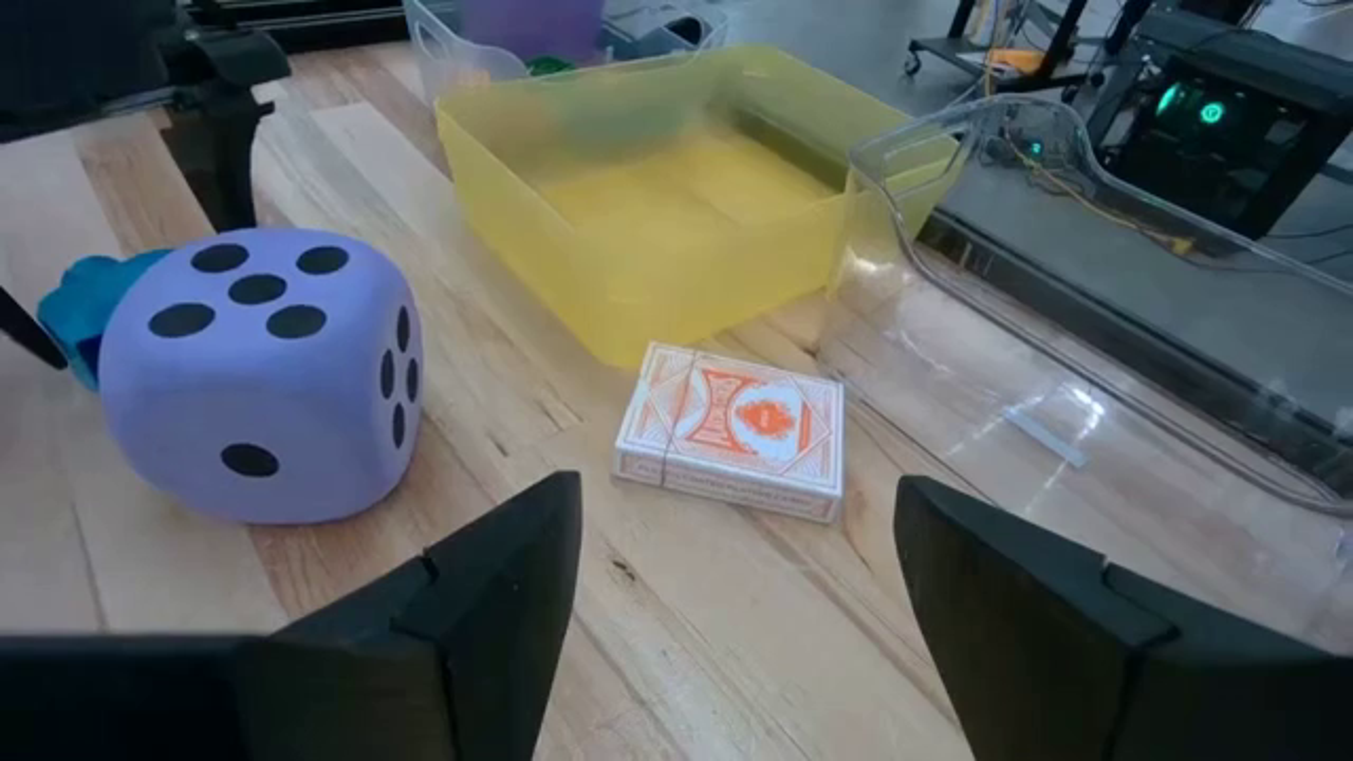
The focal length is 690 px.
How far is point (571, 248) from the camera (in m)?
0.299
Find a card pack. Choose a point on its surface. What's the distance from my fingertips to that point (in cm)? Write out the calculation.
Where the fingertips would meet: pixel (744, 499), depth ≈ 10.9 cm
Card pack: pixel (734, 432), depth ≈ 28.4 cm
Ahead = object depth - fingertip depth = 28.4 - 10.9 = 17.5 cm
Right of the fingertips ≈ 1.3 cm
Down from the fingertips ≈ 0.2 cm
Distance = √(ahead² + right² + down²) = √(17.5² + 1.3² + 0.2²) = 17.5 cm
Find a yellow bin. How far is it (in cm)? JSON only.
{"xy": [656, 191], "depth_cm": 45.4}
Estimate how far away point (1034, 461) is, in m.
0.319
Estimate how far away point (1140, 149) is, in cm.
238.6
